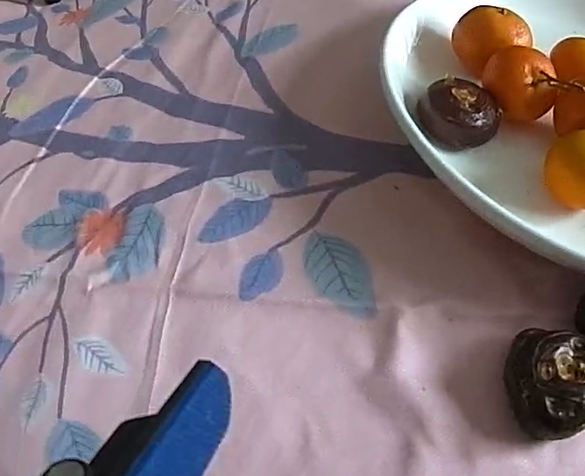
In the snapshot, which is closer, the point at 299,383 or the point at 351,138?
the point at 299,383

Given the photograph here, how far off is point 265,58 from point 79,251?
0.531 ft

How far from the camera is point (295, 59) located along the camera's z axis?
1.029 ft

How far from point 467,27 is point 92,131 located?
21.8cm

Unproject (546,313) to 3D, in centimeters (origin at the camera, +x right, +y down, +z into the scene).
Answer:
(10.3, 3.2, 20.2)

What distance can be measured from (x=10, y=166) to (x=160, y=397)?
16.9cm

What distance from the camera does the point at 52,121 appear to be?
0.972 ft

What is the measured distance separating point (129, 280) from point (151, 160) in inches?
2.85

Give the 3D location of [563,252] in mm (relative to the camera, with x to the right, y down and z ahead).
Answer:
(98, 6, 178)

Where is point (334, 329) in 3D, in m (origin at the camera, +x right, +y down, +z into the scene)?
(0.016, 0.035, 0.205)

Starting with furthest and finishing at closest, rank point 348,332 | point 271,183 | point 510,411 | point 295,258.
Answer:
point 271,183, point 295,258, point 348,332, point 510,411

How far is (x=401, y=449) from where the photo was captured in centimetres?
17.4

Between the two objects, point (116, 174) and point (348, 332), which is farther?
point (116, 174)

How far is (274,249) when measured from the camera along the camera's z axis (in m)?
0.230

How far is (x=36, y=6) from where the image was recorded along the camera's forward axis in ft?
1.310

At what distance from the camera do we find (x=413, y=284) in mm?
215

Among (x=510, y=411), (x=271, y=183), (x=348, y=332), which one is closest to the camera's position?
(x=510, y=411)

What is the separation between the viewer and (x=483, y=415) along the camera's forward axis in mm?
179

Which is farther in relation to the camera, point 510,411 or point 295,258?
point 295,258

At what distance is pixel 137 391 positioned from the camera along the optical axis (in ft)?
0.631

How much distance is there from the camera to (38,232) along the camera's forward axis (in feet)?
0.797

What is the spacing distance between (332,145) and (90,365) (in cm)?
15.5

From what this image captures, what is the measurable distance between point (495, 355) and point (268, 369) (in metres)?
0.086
